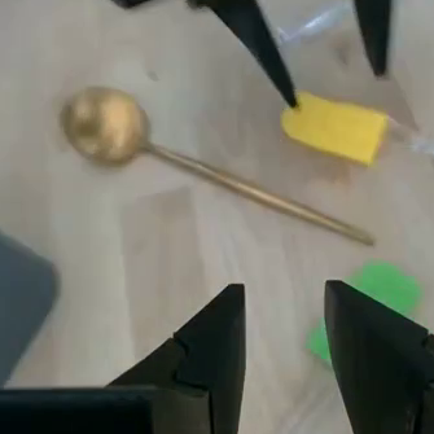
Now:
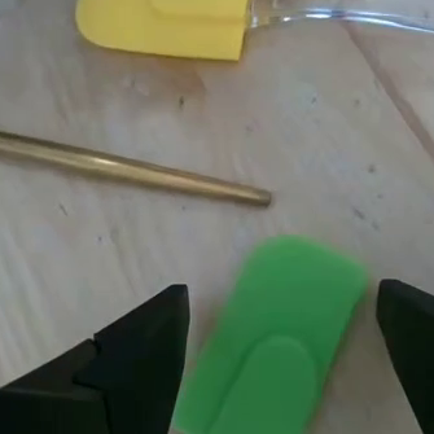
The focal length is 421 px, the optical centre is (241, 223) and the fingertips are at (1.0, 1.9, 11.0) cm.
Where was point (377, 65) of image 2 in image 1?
out of view
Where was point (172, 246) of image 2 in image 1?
[316, 259]
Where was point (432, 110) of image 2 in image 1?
out of view
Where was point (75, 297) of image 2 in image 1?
[260, 275]
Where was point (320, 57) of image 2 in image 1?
[414, 171]
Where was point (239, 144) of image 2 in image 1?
[362, 209]
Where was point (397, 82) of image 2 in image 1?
out of view
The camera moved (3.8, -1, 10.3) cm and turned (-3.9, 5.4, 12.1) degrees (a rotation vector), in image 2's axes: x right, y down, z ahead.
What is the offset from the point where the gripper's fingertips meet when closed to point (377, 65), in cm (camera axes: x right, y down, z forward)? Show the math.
In image 1: out of view, so can't triangulate
Depth by eye ~ 11.6 cm
Right of the camera = (x - centre x) * depth / focal length = (377 - 241) * 11.6 / 421 = 3.7 cm
Down from the camera = (y - centre y) * depth / focal length = (65 - 223) * 11.6 / 421 = -4.4 cm
Offset = (right, down, depth) - fingertips = (3.7, -4.4, 11.6) - (1.0, 1.9, 11.0) = (2.7, -6.3, 0.6) cm
If I closed now, would that point be between the fingertips? no
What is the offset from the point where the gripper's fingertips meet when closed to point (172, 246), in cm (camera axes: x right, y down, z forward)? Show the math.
In image 1: (316, 259)
Lens distortion: small
With the camera's turn undone = (316, 259) rotated by (3.9, -5.4, -12.1) degrees = (279, 218)
Parallax in x = 279 - 172 = 107 px
Pixels from centre = 279 - 241 = 38 px
Depth = (focal length * move right - pixels from centre * move ahead) / parallax = (421 * 3.8 - 38 * 10.3) / 107 = (1599.8 - 391.4) / 107 = 1208.4 / 107 = 11.3 cm
Right of the camera = (x - centre x) * depth / focal length = (172 - 241) * 11.3 / 421 = -1.9 cm
Down from the camera = (y - centre y) * depth / focal length = (246 - 223) * 11.3 / 421 = 0.6 cm
Offset = (right, down, depth) - fingertips = (-1.9, 0.6, 11.3) - (1.0, 1.9, 11.0) = (-2.9, -1.3, 0.3) cm
If I closed now, would that point be between the fingertips? maybe
